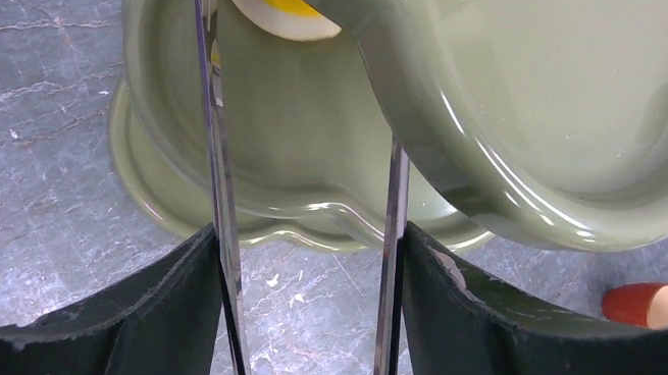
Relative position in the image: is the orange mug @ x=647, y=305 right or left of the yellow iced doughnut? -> right
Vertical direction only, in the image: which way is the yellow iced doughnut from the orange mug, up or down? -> up
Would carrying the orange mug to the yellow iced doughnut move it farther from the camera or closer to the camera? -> closer
